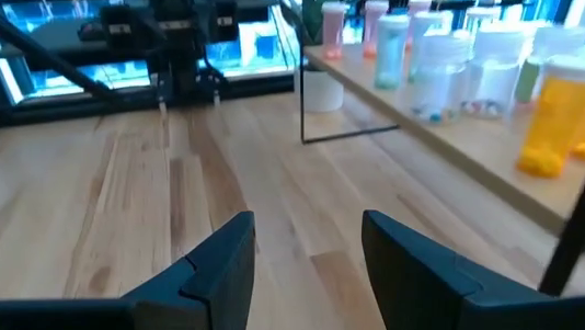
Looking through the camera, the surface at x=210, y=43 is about 51.6 centimeters away.
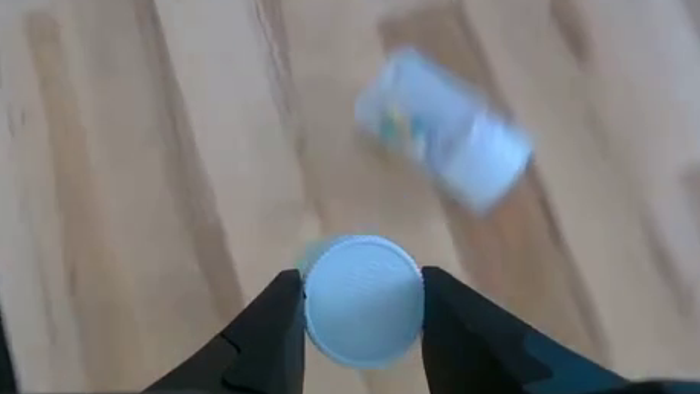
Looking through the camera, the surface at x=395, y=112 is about 20.6 centimeters away.
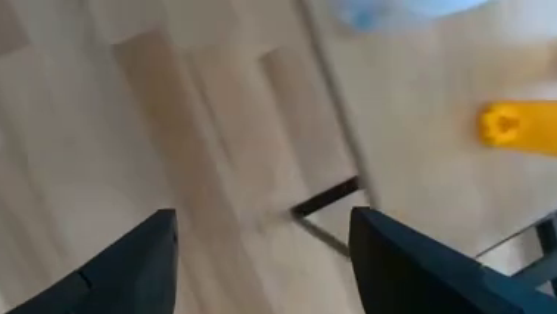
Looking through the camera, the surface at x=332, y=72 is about 20.1 centimeters away.
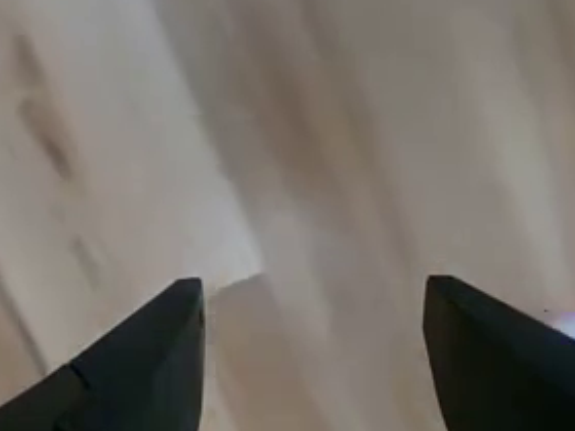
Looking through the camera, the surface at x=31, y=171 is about 22.6 centimeters away.
